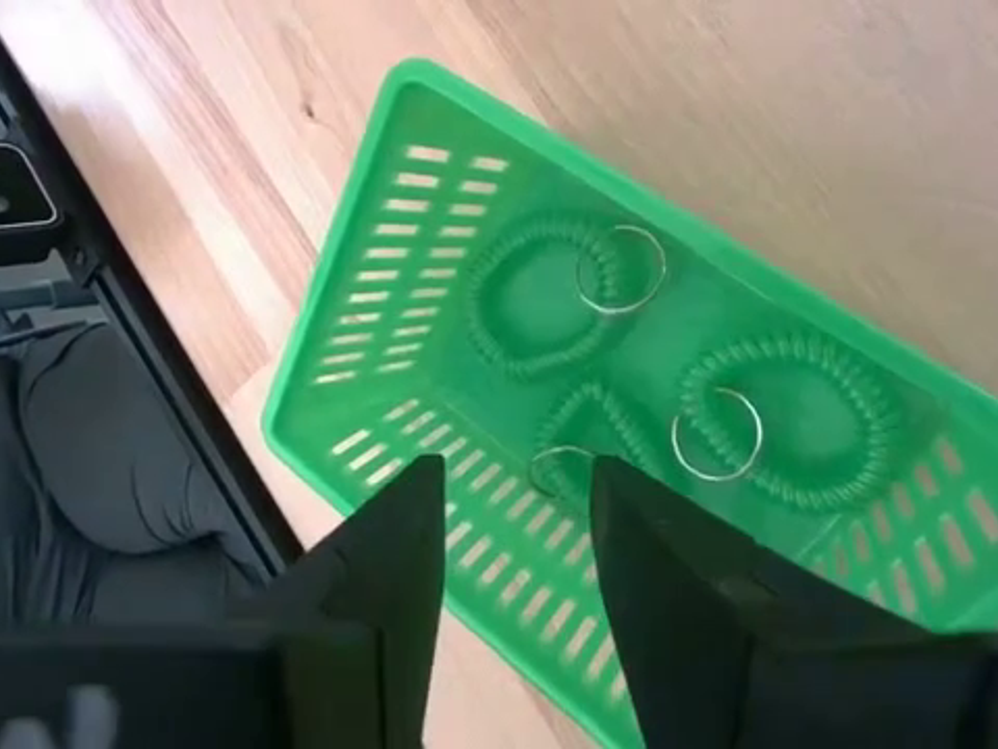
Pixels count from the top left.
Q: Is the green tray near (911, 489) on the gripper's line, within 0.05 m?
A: no
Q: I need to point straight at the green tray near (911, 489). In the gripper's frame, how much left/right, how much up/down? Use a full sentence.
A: The in-plane displacement from the gripper axis to the green tray near (911, 489) amounts to 9.1 cm right and 2.2 cm down.
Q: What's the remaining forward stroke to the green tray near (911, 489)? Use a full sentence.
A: To be level with the green tray near (911, 489), the gripper must still advance 3.6 cm.
